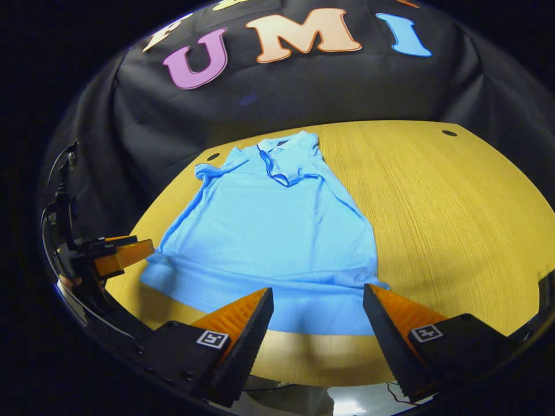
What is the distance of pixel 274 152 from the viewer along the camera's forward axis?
477 mm

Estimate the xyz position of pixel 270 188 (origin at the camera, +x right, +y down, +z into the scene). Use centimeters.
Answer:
(-1.5, -4.5, 36.6)

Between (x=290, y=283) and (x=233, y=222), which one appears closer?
(x=290, y=283)

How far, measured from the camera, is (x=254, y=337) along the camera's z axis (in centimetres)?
8.5

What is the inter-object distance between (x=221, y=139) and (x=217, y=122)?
8.8cm

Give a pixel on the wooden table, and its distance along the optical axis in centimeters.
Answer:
(465, 219), 16.6 centimeters

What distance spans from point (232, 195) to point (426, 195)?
0.370 m

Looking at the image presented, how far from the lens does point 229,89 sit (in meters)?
0.539

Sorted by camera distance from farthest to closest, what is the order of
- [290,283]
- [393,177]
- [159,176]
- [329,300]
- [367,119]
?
[159,176] > [367,119] > [393,177] > [290,283] > [329,300]

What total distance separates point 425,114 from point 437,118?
0.069 meters

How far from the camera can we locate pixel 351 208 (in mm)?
259

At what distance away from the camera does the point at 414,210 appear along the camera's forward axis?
219 millimetres

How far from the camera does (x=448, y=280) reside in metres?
0.127

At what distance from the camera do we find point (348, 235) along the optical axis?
23.1 centimetres

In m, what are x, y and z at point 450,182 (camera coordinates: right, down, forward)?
(0.313, -0.059, 0.228)

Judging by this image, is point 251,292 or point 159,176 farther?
point 159,176

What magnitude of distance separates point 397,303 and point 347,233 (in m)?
0.151

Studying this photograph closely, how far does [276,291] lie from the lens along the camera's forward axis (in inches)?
7.91
